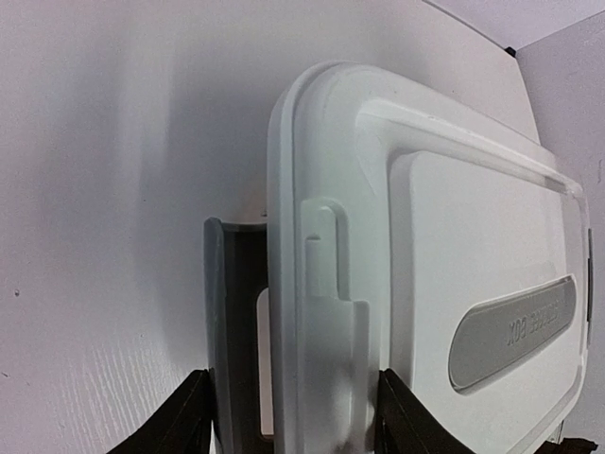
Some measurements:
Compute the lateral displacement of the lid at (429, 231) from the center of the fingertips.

Right 4.8 centimeters

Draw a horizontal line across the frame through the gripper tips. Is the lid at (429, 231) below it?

No

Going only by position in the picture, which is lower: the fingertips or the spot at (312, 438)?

The spot at (312, 438)

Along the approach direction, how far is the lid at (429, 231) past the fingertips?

3.4 centimeters

